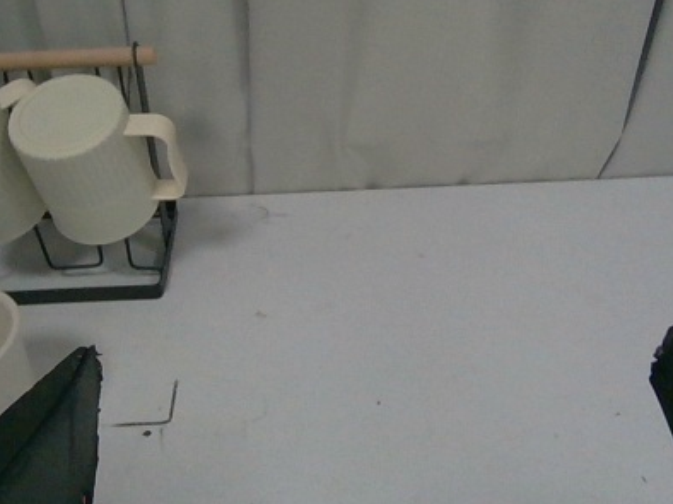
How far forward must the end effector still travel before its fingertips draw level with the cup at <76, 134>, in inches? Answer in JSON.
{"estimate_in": 12.3}
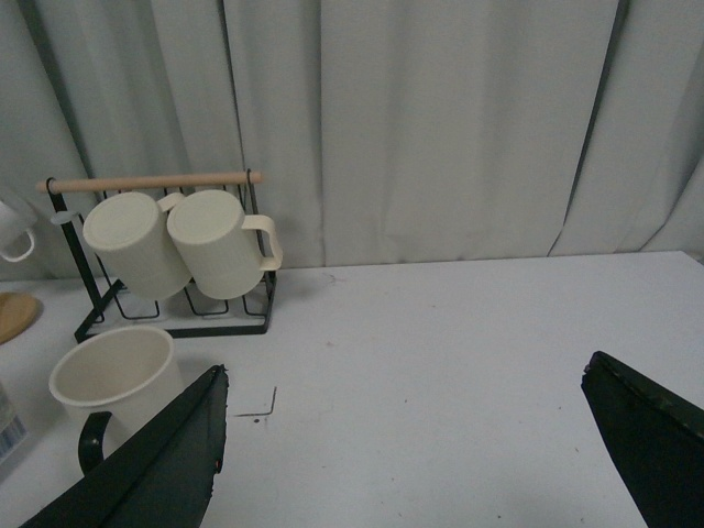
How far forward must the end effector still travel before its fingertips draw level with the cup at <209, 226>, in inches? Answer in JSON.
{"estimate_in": 12.4}
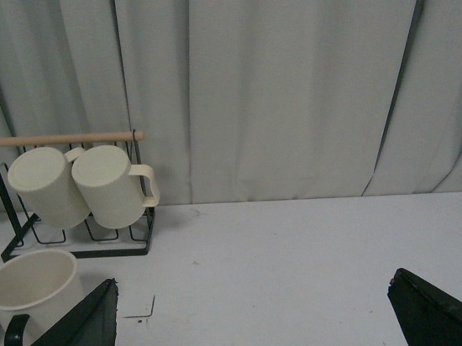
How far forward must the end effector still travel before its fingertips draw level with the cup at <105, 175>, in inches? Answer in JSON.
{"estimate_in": 12.2}
